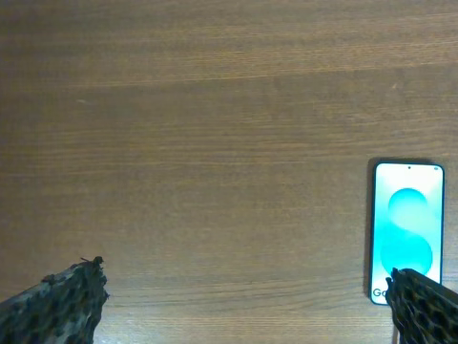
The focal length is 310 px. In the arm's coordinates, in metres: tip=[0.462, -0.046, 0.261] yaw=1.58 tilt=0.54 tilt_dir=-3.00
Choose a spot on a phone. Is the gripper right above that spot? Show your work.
Phone: at (407, 206)
Going straight down, the gripper lands at: (269, 219)
Offset right in the image ≈ 0.154 m
Offset up in the image ≈ 0.017 m
Image right, in the arm's axes = (cos(yaw), sin(yaw)) = (cos(1.58), sin(1.58)) = (-0.009, 1.000)
Image up, in the arm's axes = (-sin(yaw), cos(yaw)) = (-1.000, -0.009)
Move = offset right × image right + offset up × image up = 0.154 × (-0.009, 1.000) + 0.017 × (-1.000, -0.009) = (-0.018, 0.154) m
Goal = tip + move = (0.462, -0.046) + (-0.018, 0.154) = (0.444, 0.108) m
Length of the move = √((-0.018)² + 0.154²) = 0.155 m
Lined up (within 0.02 m)? 0.155 ≥ 0.02, so no
